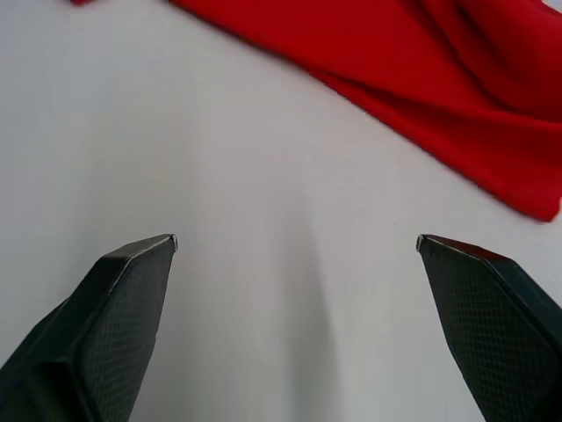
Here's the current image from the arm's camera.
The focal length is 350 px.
- Can you tell me which is farther away, the spot at pixel (307, 390) or the spot at pixel (265, 162)?
[A] the spot at pixel (265, 162)
[B] the spot at pixel (307, 390)
- A
- Measure how far the spot at pixel (265, 162) and the spot at pixel (497, 279) are from each other.
[A] 4.9 inches
[B] 1.2 inches
[C] 2.4 inches
[D] 10.0 inches
- A
- what depth is the spot at pixel (492, 399) at
[A] 2.6 inches
[B] 1.3 inches
- A
- Is the spot at pixel (169, 204) more in the foreground than the spot at pixel (497, 279)?
[A] Yes
[B] No
- B
